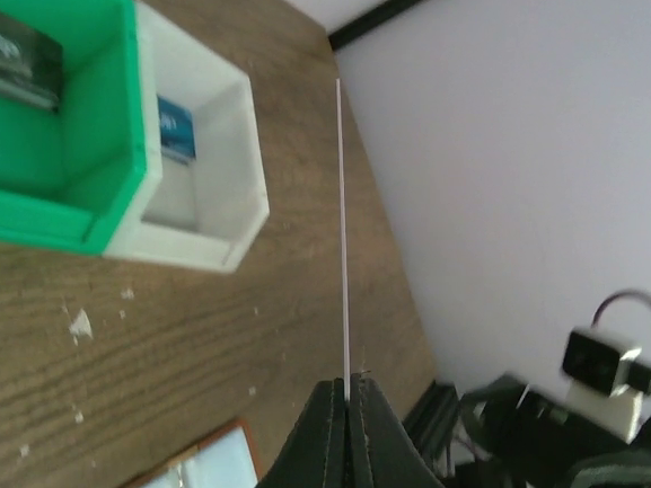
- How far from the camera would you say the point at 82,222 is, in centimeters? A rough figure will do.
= 28
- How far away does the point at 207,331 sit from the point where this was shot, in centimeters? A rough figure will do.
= 39
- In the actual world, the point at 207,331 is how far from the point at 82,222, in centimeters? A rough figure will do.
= 15
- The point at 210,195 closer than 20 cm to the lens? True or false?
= false
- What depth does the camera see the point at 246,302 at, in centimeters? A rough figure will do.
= 44
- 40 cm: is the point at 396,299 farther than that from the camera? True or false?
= true
